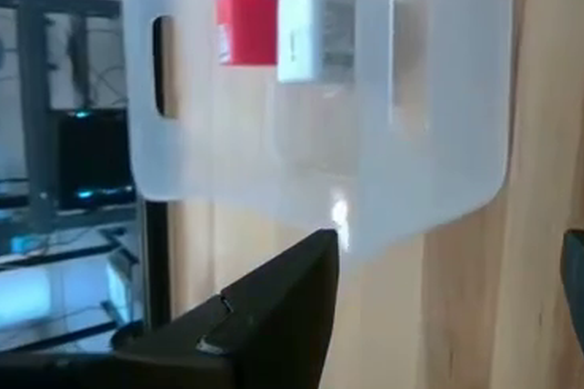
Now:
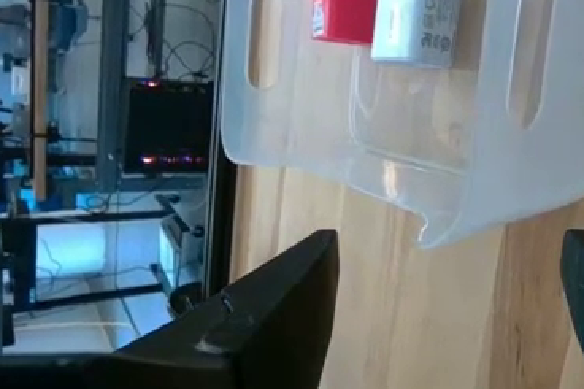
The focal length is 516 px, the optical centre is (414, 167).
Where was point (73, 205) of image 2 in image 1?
[8, 251]
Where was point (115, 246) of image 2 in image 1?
[60, 288]
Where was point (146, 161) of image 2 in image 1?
[84, 195]
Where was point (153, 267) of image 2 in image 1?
[104, 305]
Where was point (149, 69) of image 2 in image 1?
[77, 98]
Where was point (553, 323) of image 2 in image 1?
[478, 324]
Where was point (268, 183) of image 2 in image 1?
[199, 215]
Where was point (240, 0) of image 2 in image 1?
[140, 32]
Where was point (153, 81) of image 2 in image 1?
[82, 112]
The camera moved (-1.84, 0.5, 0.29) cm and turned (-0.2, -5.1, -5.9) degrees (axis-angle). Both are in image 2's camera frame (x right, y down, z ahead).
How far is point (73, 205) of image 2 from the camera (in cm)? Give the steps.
Same point in image 1: (8, 251)
Lens distortion: too large to triangulate
Depth: about 288.1 cm
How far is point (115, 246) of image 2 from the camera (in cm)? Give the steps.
Same point in image 1: (60, 288)
Lens distortion: small
Corrected for the turn = (60, 288) rotated by (0.2, 5.1, 5.9) degrees = (114, 247)
Disparity in x = 114 - 115 = -1 px, too small to triangulate
Depth: about 312.1 cm
